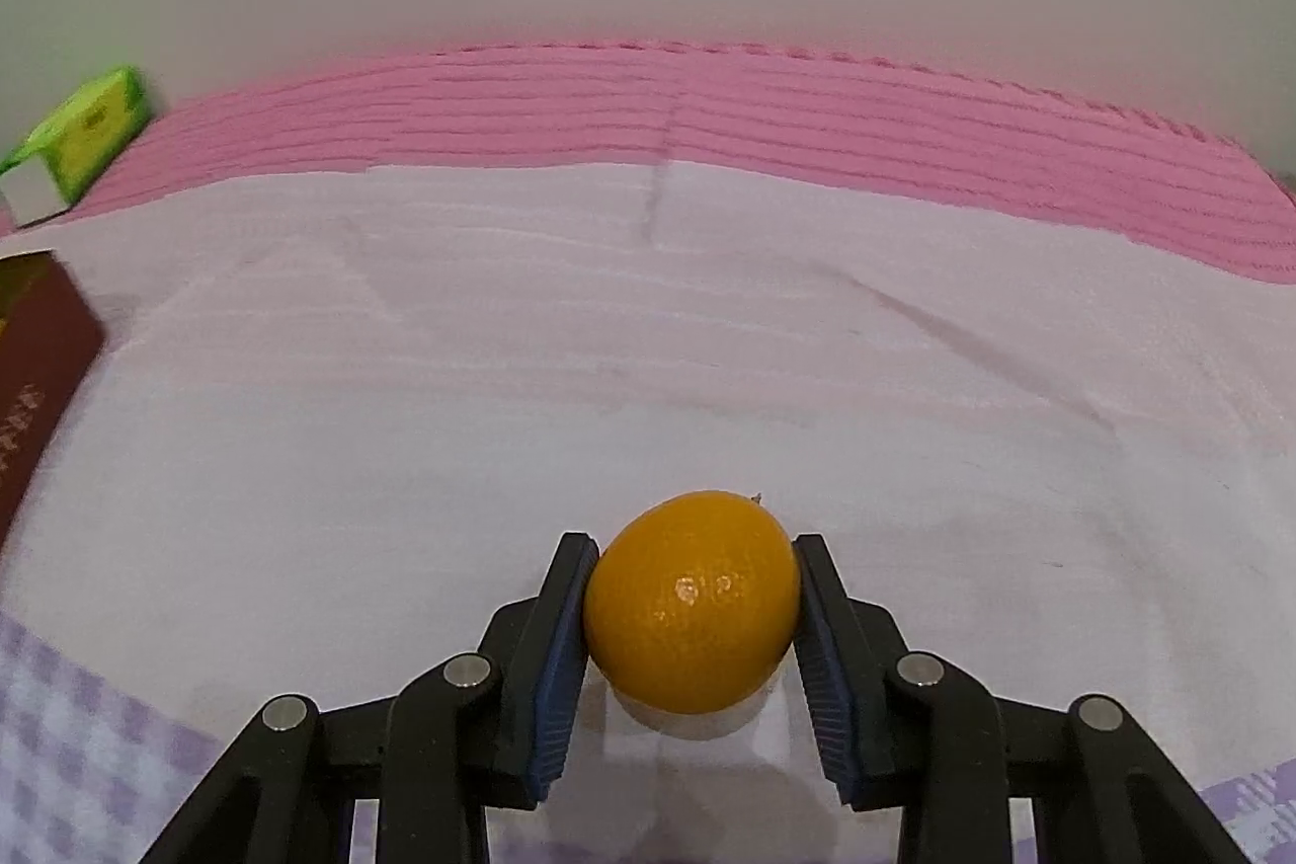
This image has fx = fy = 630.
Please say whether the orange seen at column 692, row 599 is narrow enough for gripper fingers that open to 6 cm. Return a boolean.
True
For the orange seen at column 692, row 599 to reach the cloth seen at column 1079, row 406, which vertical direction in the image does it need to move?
Up.
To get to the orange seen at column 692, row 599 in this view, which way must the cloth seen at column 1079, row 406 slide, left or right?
Left.
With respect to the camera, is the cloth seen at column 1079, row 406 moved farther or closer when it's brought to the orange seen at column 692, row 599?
Closer.
